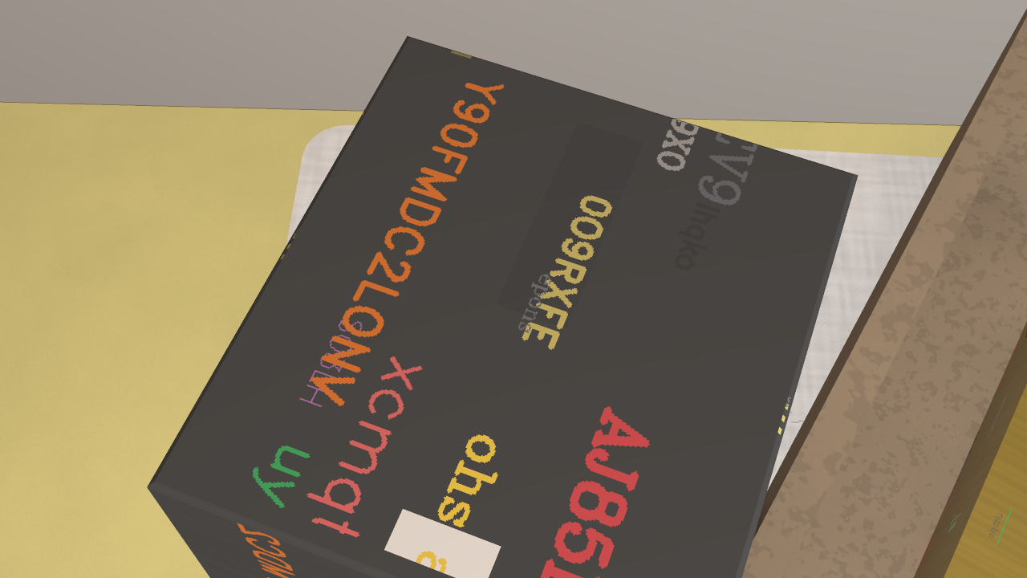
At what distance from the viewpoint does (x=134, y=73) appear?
0.760m

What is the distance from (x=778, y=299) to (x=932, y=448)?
23.6 centimetres

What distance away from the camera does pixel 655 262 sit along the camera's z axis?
0.517ft

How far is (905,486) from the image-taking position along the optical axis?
0.359 m

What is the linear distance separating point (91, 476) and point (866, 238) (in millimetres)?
269

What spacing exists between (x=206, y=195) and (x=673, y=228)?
0.285 m

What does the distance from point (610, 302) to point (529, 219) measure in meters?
0.017

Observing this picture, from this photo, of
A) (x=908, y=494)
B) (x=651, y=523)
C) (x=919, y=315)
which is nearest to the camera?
(x=651, y=523)

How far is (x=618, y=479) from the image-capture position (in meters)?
0.142

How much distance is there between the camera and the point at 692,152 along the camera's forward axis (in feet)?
0.548

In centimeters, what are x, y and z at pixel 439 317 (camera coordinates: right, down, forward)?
(-1.0, 0.4, 15.2)

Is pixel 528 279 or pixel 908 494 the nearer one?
pixel 528 279

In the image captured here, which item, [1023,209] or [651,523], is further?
[1023,209]

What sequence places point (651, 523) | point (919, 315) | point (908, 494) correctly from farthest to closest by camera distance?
point (919, 315) > point (908, 494) > point (651, 523)

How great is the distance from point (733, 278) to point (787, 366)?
1.4 centimetres

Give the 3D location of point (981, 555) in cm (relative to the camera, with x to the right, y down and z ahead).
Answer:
(12.4, 7.0, 30.9)

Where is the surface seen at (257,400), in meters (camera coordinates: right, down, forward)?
(-0.032, 0.014, 0.146)

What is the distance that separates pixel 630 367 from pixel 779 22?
605 millimetres

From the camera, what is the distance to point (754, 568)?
22.6 cm

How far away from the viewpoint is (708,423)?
0.146 m

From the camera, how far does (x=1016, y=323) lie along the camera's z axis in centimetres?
38.9

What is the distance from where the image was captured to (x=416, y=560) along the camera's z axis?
0.446 feet
